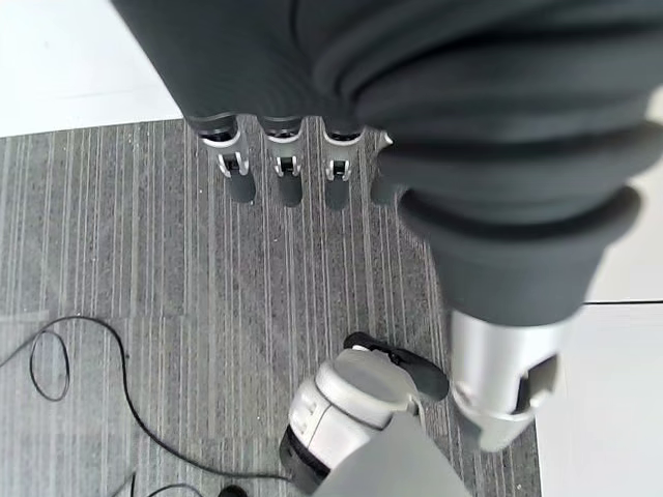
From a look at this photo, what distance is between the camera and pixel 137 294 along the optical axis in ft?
2.20

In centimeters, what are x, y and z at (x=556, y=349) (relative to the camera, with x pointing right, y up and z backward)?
(4.4, -1.7, -6.5)

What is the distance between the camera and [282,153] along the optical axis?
0.16m

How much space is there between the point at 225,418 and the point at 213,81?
0.68 meters

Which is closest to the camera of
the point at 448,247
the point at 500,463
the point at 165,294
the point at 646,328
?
the point at 448,247

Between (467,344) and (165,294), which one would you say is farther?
(165,294)

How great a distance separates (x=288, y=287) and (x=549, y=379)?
600 millimetres

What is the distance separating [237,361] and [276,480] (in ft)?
0.77

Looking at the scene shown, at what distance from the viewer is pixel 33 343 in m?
0.67

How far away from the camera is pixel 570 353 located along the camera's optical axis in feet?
1.58

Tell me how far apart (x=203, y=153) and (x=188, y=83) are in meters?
0.70

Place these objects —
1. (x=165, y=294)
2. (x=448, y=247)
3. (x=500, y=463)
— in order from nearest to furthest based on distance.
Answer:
(x=448, y=247) < (x=500, y=463) < (x=165, y=294)

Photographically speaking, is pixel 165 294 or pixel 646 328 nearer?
pixel 646 328

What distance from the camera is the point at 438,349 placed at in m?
0.61

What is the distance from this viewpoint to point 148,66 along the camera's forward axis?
2.044ft

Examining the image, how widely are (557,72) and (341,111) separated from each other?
0.04m

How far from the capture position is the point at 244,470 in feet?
2.03

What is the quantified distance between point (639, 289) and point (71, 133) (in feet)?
3.42

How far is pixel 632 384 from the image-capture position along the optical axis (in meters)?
0.37

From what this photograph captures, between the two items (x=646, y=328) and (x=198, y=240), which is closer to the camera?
(x=646, y=328)

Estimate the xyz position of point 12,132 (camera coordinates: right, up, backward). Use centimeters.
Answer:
(-73.3, 30.2, -72.3)

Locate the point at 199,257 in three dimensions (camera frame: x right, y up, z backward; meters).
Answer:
(-0.286, 0.018, -0.671)

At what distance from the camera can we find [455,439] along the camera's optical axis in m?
0.59
